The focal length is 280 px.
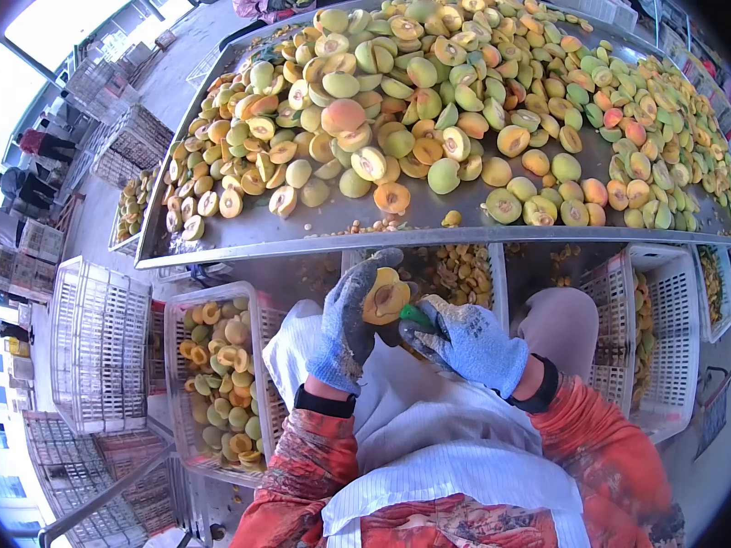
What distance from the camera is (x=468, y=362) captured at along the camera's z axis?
245 mm

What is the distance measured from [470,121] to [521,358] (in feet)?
1.389

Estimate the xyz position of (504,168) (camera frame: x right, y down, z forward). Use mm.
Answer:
(255, -193, 441)

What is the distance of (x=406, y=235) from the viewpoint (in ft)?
1.398

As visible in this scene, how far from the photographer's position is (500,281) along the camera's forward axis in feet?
1.788

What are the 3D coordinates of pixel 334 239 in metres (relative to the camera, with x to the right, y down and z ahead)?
(-0.050, -0.055, 0.445)

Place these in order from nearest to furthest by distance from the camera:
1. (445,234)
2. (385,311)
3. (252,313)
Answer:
(385,311), (445,234), (252,313)

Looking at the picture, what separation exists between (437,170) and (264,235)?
1.174 feet

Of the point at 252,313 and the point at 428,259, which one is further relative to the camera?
the point at 428,259

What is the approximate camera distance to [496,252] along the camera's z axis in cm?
56.3

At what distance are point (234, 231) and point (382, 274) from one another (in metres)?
0.427

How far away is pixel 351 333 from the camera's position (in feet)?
0.891

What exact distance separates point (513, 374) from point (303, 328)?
0.325 meters

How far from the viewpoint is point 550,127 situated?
1.414ft

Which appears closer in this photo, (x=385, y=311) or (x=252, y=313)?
(x=385, y=311)

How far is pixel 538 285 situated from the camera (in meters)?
0.789

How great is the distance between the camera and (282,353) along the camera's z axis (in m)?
0.427

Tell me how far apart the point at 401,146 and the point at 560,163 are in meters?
0.314

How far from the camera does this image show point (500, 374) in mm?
233

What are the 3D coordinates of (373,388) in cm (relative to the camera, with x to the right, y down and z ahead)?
(1.4, 19.2, 44.3)

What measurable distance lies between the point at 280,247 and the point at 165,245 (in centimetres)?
43.8

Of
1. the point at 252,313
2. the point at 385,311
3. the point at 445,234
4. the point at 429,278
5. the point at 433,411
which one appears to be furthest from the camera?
the point at 429,278
